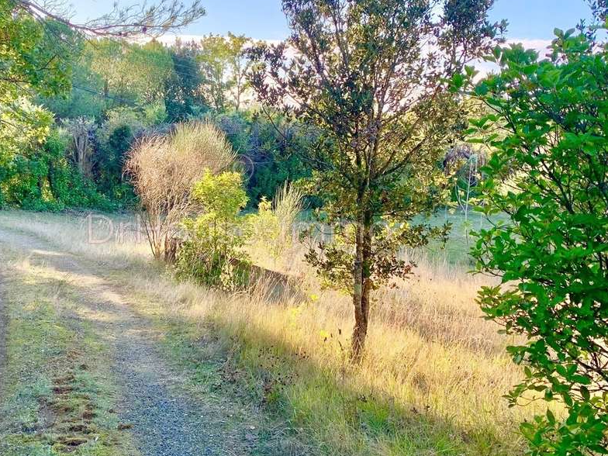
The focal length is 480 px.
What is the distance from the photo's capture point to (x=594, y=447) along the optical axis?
242 centimetres

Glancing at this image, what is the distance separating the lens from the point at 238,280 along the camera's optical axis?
930cm

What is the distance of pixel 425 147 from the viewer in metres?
5.31

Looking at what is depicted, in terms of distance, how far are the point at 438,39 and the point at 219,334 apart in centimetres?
458

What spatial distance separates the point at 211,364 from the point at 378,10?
447 centimetres

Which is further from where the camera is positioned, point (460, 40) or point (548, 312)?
point (460, 40)

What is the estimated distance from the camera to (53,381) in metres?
4.98

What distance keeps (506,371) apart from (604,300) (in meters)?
3.51

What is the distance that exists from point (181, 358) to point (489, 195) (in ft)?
15.1

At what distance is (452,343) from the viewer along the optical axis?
6.70 meters

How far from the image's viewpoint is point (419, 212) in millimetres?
5378

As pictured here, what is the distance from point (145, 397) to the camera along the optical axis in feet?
16.3

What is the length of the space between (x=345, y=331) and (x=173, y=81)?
97.6 feet

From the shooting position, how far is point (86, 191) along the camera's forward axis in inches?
1034

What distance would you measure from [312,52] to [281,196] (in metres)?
9.01

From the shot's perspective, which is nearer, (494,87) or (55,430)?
(494,87)

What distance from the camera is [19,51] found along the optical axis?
679 cm

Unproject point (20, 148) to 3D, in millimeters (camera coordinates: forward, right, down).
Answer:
(9537, -6135, -1712)

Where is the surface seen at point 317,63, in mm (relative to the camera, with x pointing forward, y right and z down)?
(5359, 141, -1859)

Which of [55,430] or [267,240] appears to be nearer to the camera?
[55,430]

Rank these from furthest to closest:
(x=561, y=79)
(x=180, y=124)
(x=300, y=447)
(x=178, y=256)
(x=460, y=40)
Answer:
(x=180, y=124), (x=178, y=256), (x=460, y=40), (x=300, y=447), (x=561, y=79)

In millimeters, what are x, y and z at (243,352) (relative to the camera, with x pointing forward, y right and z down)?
(5928, -769, 1525)

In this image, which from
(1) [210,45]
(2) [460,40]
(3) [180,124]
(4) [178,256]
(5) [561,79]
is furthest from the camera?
(1) [210,45]
